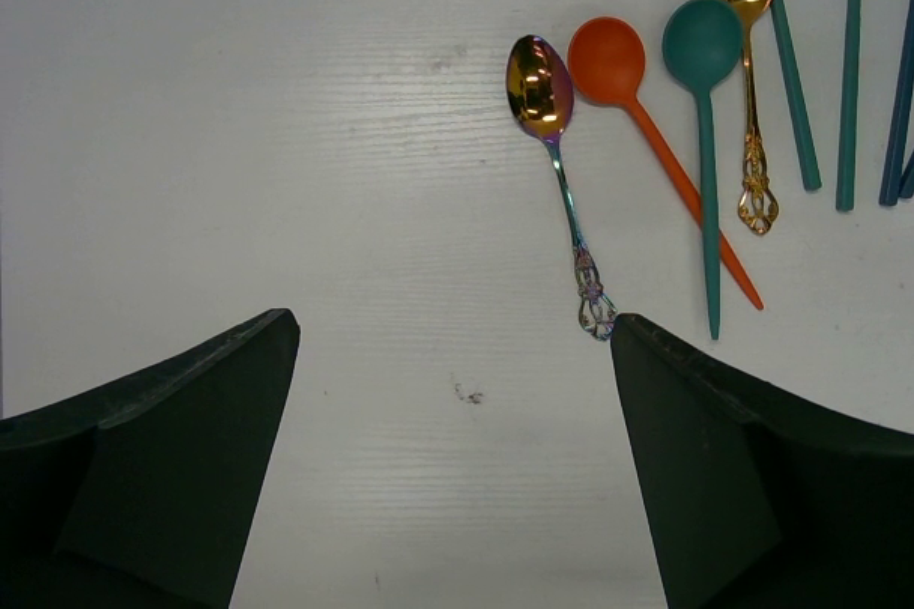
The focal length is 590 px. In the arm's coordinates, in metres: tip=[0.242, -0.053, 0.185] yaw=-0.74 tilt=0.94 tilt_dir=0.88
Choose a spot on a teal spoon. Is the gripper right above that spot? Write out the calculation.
Teal spoon: pixel (702, 30)
Spot straight below the gripper: (486, 306)
Error right in the image: about 0.111 m
Error up in the image: about 0.142 m
Image right, in the arm's axes = (cos(yaw), sin(yaw)) = (cos(-0.74), sin(-0.74)) = (0.738, -0.674)
Image up, in the arm's axes = (-sin(yaw), cos(yaw)) = (0.674, 0.738)
Move = error right * image right + error up * image up = 0.111 * (0.738, -0.674) + 0.142 * (0.674, 0.738) = (0.178, 0.030) m
New position = tip + move = (0.242, -0.053) + (0.178, 0.030) = (0.420, -0.023) m
Length of the move = sqrt(0.178^2 + 0.030^2) = 0.181 m
Lined up (within 0.02 m)? 0.181 >= 0.02, so no
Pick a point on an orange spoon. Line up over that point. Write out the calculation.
Orange spoon: pixel (606, 51)
Spot straight below the gripper: (486, 306)
Error right in the image: about 0.063 m
Error up in the image: about 0.132 m
Image right, in the arm's axes = (cos(yaw), sin(yaw)) = (cos(-0.74), sin(-0.74)) = (0.738, -0.674)
Image up, in the arm's axes = (-sin(yaw), cos(yaw)) = (0.674, 0.738)
Move = error right * image right + error up * image up = 0.063 * (0.738, -0.674) + 0.132 * (0.674, 0.738) = (0.135, 0.055) m
New position = tip + move = (0.242, -0.053) + (0.135, 0.055) = (0.377, 0.002) m
Length of the move = sqrt(0.135^2 + 0.055^2) = 0.146 m
Lined up before moving (within 0.02 m)? 0.146 >= 0.02, so no
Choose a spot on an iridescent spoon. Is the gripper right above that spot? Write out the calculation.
Iridescent spoon: pixel (535, 81)
Spot straight below the gripper: (486, 306)
Error right in the image: about 0.026 m
Error up in the image: about 0.116 m
Image right, in the arm's axes = (cos(yaw), sin(yaw)) = (cos(-0.74), sin(-0.74)) = (0.738, -0.674)
Image up, in the arm's axes = (-sin(yaw), cos(yaw)) = (0.674, 0.738)
Move = error right * image right + error up * image up = 0.026 * (0.738, -0.674) + 0.116 * (0.674, 0.738) = (0.097, 0.068) m
New position = tip + move = (0.242, -0.053) + (0.097, 0.068) = (0.339, 0.015) m
Length of the move = sqrt(0.097^2 + 0.068^2) = 0.118 m
Lined up (within 0.02 m)? 0.118 >= 0.02, so no
